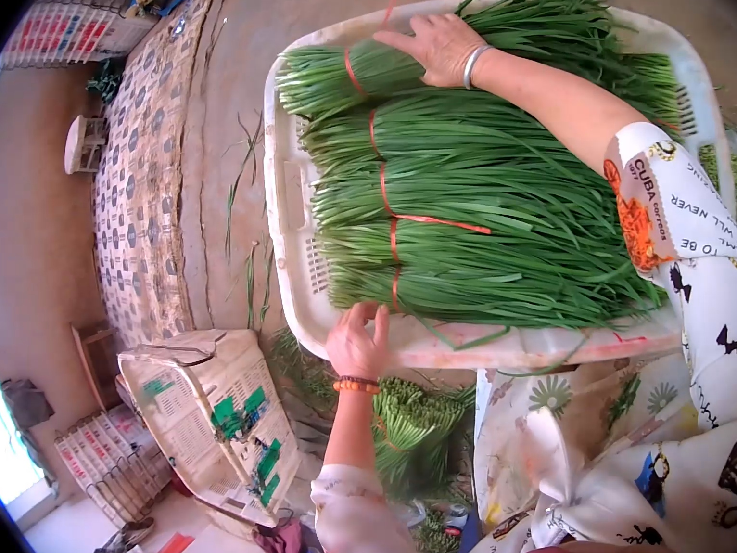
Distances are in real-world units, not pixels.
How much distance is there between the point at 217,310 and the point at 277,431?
1.622 feet

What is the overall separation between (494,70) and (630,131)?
0.14 m

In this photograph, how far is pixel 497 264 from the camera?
1.179ft

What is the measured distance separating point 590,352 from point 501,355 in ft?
0.38

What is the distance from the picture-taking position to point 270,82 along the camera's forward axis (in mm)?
342

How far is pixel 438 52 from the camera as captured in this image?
9.09 inches

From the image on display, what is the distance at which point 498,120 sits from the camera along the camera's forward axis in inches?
11.78

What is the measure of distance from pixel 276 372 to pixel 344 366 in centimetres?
71.6

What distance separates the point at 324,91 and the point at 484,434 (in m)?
0.52

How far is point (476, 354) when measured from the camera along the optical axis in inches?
13.00

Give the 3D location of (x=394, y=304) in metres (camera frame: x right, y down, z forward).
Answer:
(0.038, 0.042, 0.436)

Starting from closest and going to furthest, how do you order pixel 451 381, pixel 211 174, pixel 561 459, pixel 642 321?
pixel 561 459, pixel 642 321, pixel 451 381, pixel 211 174

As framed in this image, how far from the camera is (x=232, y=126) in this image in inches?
32.30

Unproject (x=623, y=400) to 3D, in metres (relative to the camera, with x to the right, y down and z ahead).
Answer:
(0.420, 0.212, 0.321)

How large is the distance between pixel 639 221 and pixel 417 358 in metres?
0.29

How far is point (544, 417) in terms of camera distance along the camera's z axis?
0.23 metres

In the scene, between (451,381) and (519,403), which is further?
(451,381)

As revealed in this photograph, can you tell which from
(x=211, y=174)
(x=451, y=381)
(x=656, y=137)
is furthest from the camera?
(x=211, y=174)

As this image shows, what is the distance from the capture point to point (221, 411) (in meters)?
0.67

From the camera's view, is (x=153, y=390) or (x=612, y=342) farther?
(x=153, y=390)

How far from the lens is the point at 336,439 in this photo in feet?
1.01

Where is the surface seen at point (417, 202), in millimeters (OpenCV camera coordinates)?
(65, -99, 383)
